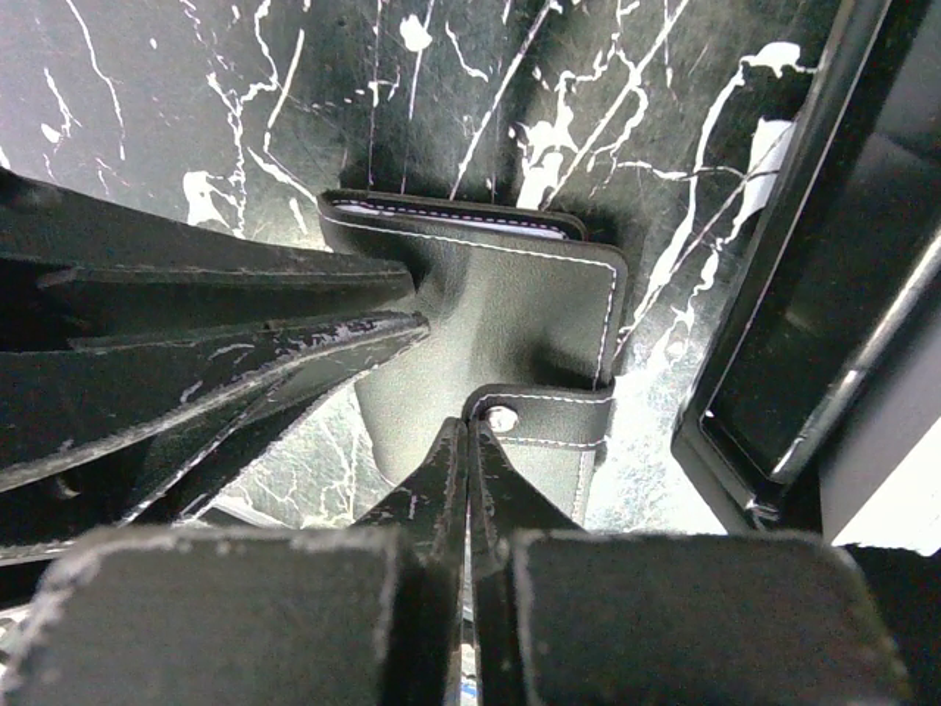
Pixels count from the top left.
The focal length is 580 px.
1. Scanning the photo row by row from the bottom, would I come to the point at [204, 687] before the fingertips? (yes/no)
Yes
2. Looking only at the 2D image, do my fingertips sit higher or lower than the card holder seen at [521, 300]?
Lower
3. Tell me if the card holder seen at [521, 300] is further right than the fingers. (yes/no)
Yes
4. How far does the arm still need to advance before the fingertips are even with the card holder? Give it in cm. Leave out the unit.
2
